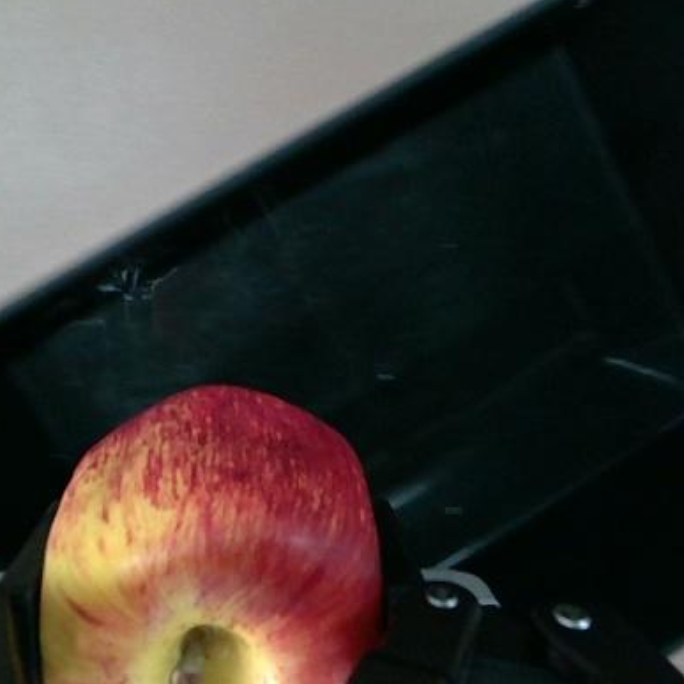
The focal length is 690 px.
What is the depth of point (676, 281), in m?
0.347
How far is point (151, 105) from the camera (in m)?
0.308
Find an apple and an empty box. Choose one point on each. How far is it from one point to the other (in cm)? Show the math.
Apple: pixel (209, 538), depth ≈ 11.2 cm
Empty box: pixel (490, 281), depth ≈ 33.8 cm
Offset across the image ≈ 12.6 cm
Depth offset = 33.8 - 11.2 = 22.6 cm
Total distance = sqrt(offset across the image^2 + depth offset^2) = sqrt(12.6^2 + 22.6^2) = 25.9 cm
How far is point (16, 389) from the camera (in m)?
0.311
